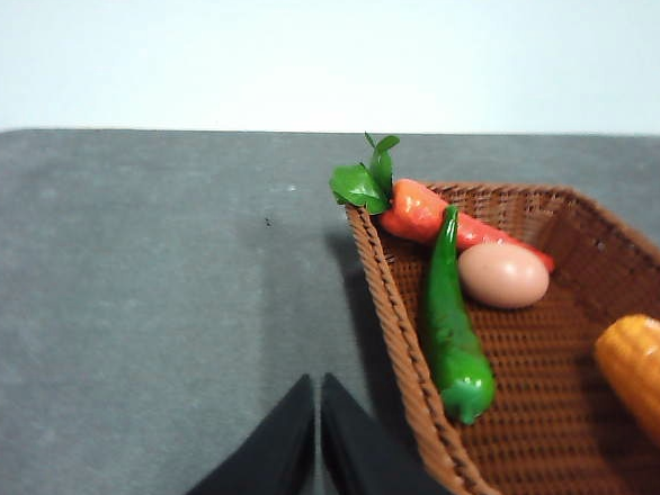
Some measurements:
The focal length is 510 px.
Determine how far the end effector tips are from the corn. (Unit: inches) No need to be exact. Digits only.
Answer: 8
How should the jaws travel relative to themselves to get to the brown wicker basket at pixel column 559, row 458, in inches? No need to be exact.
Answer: 5 to the right / 4 down / 4 forward
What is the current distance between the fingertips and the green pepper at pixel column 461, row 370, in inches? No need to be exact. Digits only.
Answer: 6
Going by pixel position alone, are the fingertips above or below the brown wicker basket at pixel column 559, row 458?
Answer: above
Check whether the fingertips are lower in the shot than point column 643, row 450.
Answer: no
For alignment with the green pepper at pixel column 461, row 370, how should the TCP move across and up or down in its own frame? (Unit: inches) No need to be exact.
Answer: 3 to the right / 3 down
